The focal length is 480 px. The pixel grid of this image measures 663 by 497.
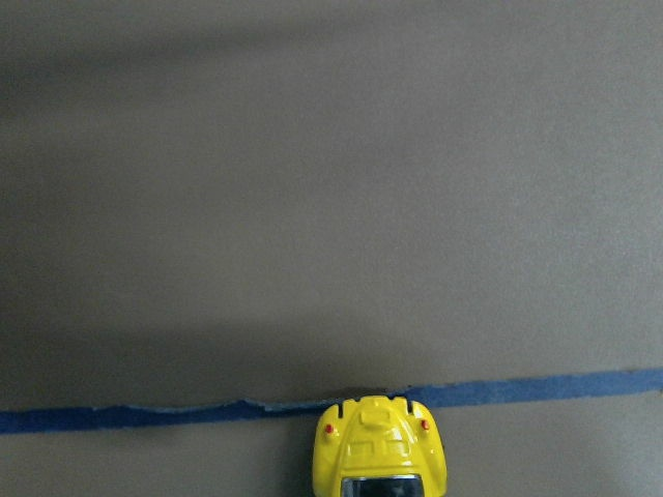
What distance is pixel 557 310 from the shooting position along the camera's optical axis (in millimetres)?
174

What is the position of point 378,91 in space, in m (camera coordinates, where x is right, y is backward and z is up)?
(0.016, -0.164, 0.053)

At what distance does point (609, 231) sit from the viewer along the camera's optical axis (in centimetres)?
16.9

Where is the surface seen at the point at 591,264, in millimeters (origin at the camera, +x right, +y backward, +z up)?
(92, -171, -6)

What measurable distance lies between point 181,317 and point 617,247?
160 mm

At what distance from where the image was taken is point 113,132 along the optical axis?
0.169 m

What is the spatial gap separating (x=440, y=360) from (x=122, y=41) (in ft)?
0.523

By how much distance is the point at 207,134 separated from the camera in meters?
0.168

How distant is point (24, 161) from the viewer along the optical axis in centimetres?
17.1

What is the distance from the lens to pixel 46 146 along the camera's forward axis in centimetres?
17.0

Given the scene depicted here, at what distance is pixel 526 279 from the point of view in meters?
0.173

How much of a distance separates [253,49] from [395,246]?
0.084 meters

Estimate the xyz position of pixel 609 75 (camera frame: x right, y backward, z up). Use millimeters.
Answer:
(93, -160, 58)

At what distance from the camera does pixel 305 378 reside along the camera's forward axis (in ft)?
0.594

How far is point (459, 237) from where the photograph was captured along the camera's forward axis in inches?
6.73

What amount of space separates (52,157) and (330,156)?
0.326 ft

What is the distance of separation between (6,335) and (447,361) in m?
0.167

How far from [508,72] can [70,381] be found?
196 millimetres
